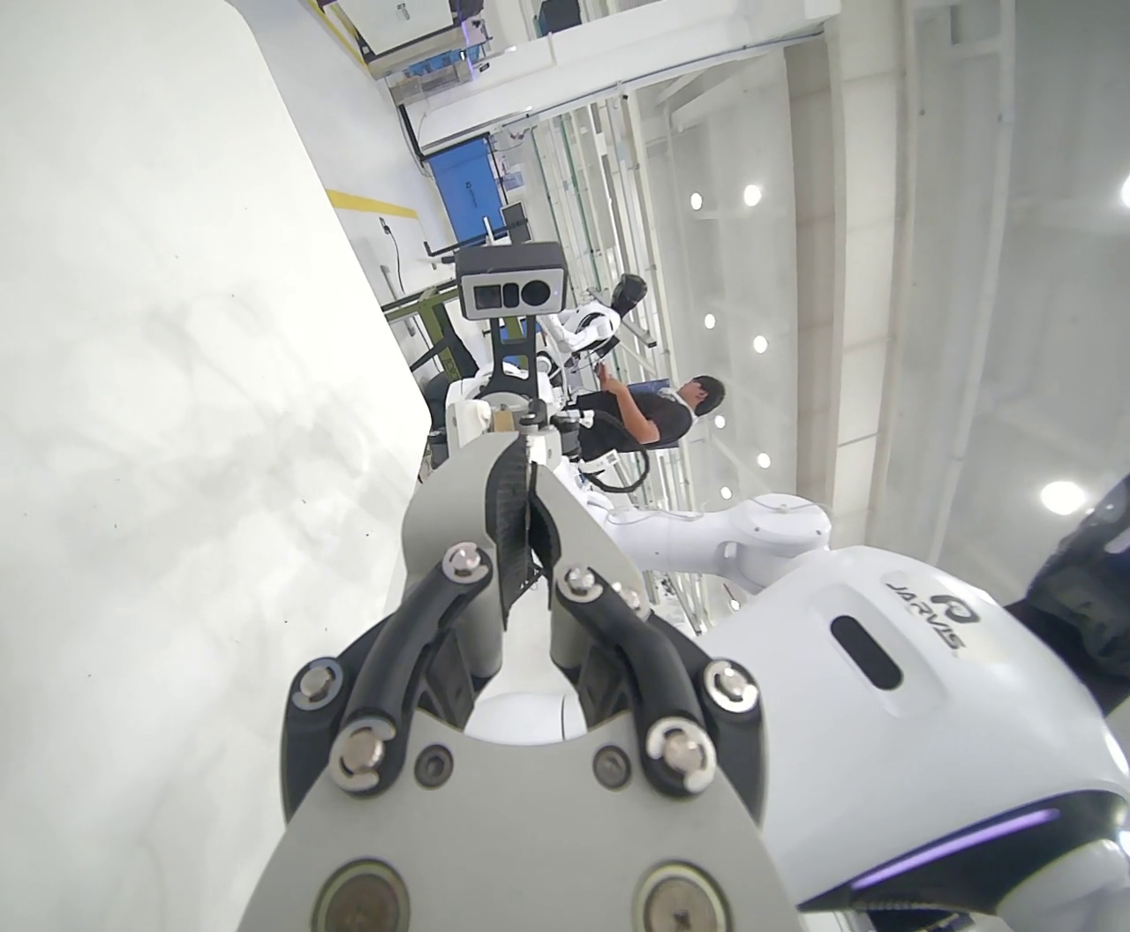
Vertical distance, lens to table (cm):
21.5
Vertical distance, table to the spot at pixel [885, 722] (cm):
38.0
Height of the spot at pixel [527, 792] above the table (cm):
19.7
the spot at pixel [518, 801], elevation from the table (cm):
19.5
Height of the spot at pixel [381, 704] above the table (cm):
17.6
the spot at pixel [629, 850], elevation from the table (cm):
20.8
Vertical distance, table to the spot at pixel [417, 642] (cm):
18.0
